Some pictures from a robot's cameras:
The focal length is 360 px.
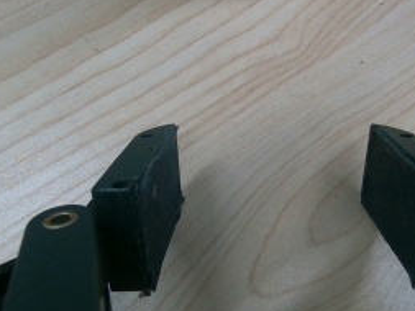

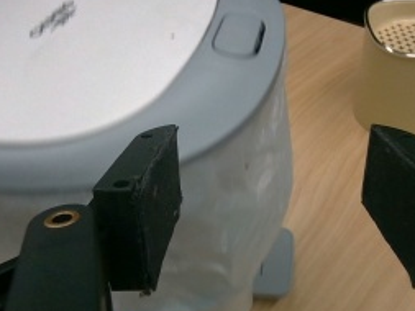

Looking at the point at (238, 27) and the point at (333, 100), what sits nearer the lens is the point at (238, 27).
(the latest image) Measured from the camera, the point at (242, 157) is one hundred forty-eight millimetres away.
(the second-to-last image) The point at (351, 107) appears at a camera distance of one hundred nineteen millimetres.
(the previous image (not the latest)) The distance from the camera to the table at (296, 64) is one hundred twenty-nine millimetres.
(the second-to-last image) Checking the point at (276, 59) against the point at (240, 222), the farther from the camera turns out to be the point at (276, 59).
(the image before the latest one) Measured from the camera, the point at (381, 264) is ninety-four millimetres away.
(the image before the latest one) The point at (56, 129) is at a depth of one hundred twenty-five millimetres.
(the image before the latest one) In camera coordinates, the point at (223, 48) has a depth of one hundred thirty-five millimetres.
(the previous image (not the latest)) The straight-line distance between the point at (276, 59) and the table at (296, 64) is eight millimetres.
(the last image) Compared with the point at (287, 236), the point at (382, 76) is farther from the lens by fifty-five millimetres.
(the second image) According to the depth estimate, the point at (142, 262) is eighty-one millimetres from the camera.
